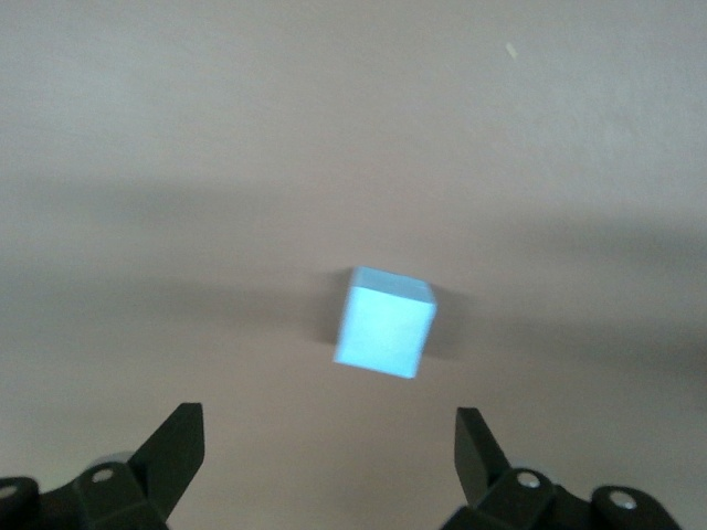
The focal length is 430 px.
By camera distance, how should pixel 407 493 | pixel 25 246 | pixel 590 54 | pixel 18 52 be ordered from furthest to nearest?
pixel 407 493 → pixel 25 246 → pixel 18 52 → pixel 590 54

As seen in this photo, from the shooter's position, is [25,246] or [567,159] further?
[25,246]

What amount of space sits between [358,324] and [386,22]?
0.21 meters

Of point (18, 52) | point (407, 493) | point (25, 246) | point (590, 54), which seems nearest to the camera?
point (590, 54)

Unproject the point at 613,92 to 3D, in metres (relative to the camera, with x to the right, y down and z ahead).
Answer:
(0.184, -0.127, 0.304)

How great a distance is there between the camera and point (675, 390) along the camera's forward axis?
36.1 cm

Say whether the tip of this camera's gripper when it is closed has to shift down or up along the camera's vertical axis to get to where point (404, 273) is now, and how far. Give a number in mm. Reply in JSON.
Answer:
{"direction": "up", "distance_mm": 59}

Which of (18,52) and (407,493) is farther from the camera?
(407,493)

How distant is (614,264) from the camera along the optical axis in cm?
33.6

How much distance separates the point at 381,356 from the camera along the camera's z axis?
0.30 meters

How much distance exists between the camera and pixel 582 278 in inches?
13.40

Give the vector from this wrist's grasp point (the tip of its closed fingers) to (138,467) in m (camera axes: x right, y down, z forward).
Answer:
(-0.049, -0.009, -0.050)

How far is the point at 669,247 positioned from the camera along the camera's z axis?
0.33 meters

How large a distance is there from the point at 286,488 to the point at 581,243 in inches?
13.58

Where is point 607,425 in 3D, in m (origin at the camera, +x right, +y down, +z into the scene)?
(0.220, 0.137, 0.373)

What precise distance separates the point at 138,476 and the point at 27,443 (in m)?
0.41

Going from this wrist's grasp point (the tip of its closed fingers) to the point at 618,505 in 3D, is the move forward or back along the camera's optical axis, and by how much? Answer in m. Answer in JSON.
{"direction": "back", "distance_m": 0.071}

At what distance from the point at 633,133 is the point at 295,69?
0.825ft

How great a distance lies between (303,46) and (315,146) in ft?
0.23

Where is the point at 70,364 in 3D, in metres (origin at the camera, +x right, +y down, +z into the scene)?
(-0.262, 0.087, 0.388)

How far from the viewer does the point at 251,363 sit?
377 millimetres

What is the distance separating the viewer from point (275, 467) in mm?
404

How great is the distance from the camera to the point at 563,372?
0.36 m

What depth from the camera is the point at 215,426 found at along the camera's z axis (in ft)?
1.30

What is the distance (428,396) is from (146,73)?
0.34m

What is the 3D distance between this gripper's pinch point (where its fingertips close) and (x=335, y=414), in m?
0.23

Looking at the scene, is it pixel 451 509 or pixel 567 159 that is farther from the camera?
pixel 451 509
